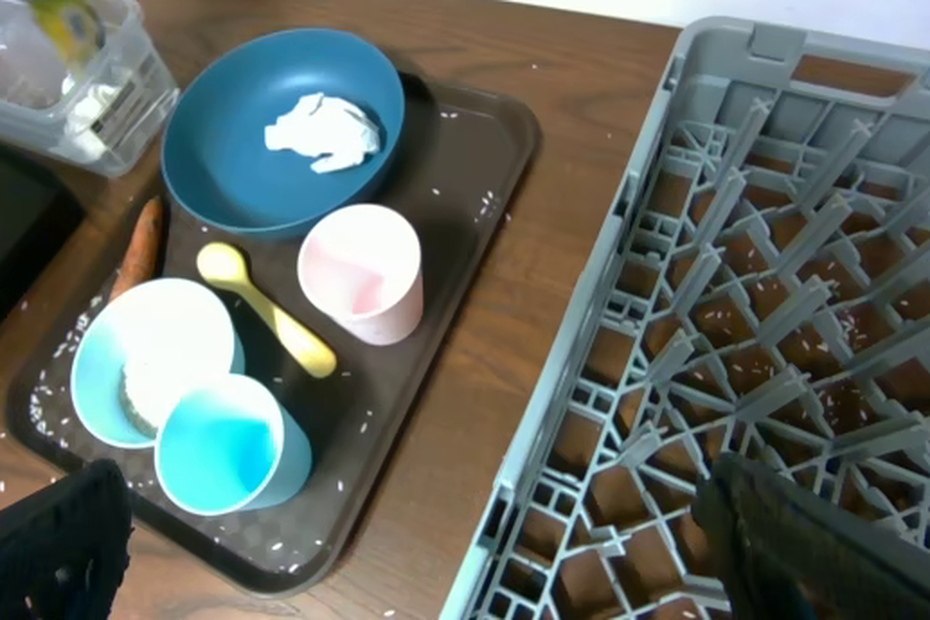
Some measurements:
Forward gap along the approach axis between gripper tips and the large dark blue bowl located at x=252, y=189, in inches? 16.4
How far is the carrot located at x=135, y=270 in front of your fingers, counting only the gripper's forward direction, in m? 0.357
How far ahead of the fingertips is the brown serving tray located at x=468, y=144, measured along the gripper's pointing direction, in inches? 16.4
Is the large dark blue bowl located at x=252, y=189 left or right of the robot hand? left
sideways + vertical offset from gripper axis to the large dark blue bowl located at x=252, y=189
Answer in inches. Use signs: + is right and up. -5.2, -2.2
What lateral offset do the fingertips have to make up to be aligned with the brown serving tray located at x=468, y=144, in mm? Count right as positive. 50
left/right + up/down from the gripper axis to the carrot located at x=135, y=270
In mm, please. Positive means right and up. -217, -105
